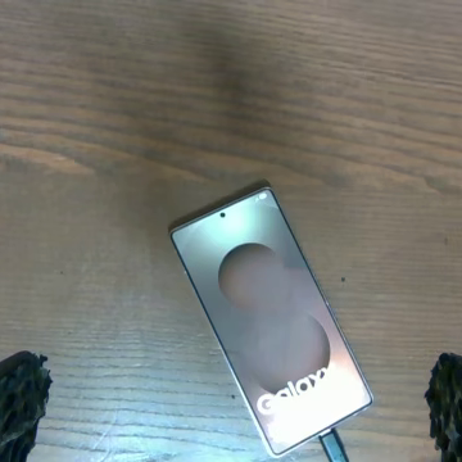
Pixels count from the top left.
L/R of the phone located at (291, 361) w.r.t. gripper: right
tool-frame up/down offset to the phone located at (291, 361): down: 12.3 centimeters
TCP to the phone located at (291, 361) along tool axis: 13.6 centimeters
